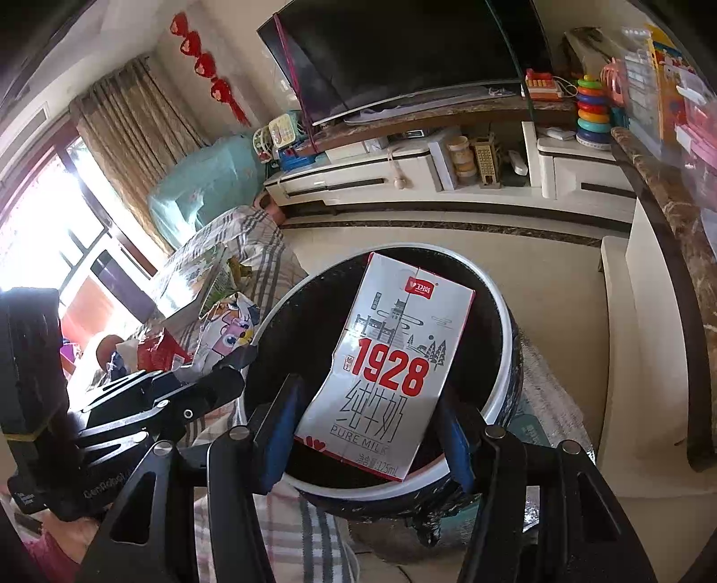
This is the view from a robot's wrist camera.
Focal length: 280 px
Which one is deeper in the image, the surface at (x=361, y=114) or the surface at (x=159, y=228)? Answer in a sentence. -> Of the surface at (x=159, y=228) and the surface at (x=361, y=114), the one sitting further away is the surface at (x=159, y=228).
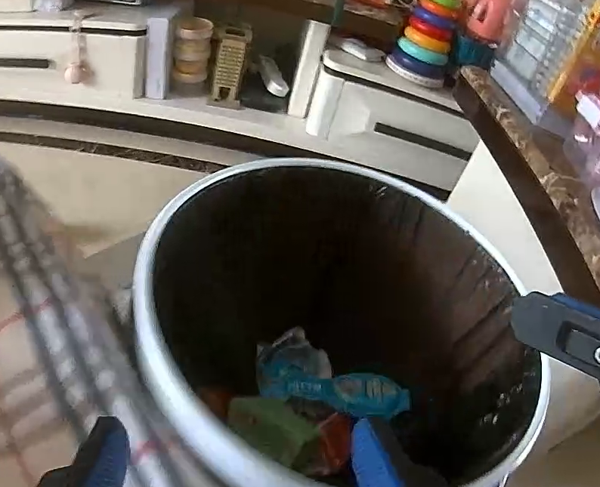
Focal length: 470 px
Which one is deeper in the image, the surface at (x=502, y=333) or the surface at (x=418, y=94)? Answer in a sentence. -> Of the surface at (x=418, y=94) and the surface at (x=502, y=333), the one sitting further away is the surface at (x=418, y=94).
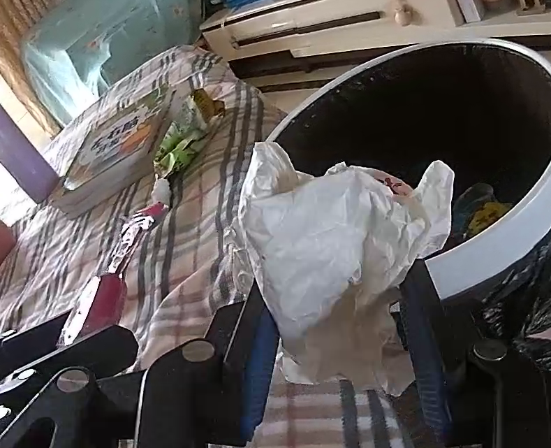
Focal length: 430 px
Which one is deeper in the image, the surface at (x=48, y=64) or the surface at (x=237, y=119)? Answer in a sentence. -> Of the surface at (x=237, y=119) and the surface at (x=48, y=64), the one sitting further away is the surface at (x=48, y=64).
